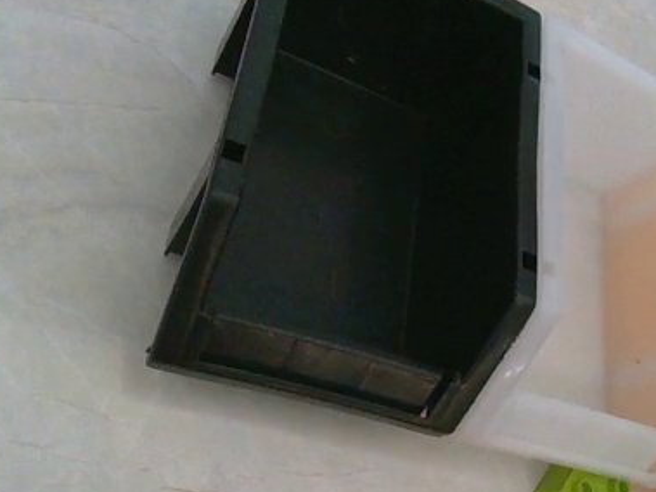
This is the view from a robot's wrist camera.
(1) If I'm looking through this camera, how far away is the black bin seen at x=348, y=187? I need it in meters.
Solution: 0.319 meters
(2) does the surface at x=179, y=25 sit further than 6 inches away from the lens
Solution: yes
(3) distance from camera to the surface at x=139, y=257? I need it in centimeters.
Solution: 26.7 centimeters
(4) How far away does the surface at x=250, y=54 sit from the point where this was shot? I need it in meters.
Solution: 0.226 meters
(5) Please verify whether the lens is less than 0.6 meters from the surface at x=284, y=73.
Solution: yes
